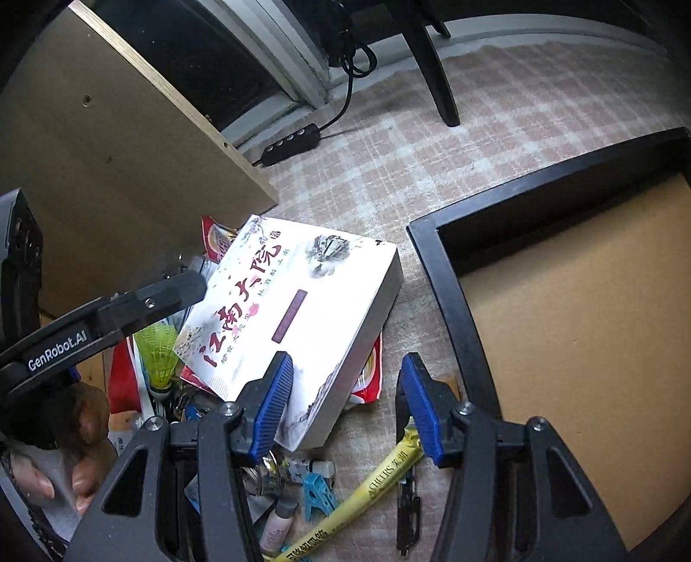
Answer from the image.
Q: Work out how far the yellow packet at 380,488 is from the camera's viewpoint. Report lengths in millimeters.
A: From the viewpoint of this photo, the yellow packet at 380,488 is 127 mm away.
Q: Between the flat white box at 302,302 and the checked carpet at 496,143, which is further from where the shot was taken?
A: Of the checked carpet at 496,143 and the flat white box at 302,302, the one with the larger depth is the checked carpet.
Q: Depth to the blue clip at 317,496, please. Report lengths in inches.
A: The distance between the lens and the blue clip at 317,496 is 5.6 in.
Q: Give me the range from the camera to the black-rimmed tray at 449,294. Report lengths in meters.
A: Seen from the camera, the black-rimmed tray at 449,294 lies at a depth of 0.119 m.
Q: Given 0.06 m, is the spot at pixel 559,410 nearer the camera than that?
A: no
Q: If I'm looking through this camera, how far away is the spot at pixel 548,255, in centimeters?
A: The spot at pixel 548,255 has a depth from the camera of 13.7 cm.
